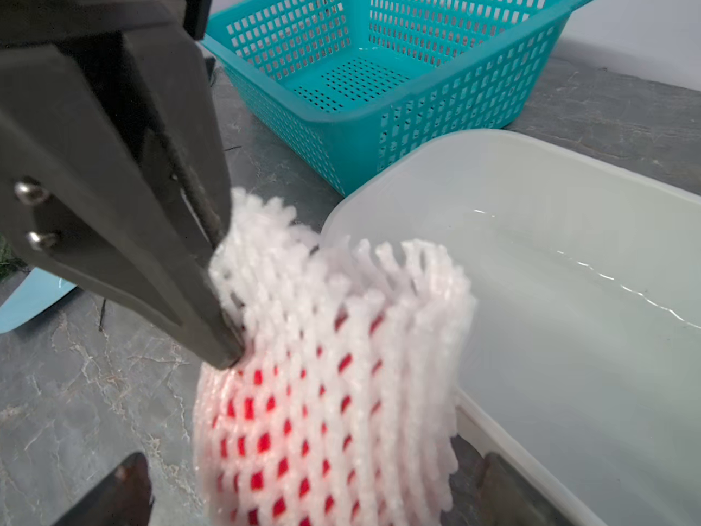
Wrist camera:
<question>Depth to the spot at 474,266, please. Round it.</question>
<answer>27 cm.</answer>
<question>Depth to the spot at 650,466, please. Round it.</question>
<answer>19 cm.</answer>
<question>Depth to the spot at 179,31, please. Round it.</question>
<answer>10 cm.</answer>
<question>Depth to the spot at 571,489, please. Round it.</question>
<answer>18 cm.</answer>
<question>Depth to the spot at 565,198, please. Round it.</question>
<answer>25 cm.</answer>
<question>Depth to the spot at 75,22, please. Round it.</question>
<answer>8 cm.</answer>
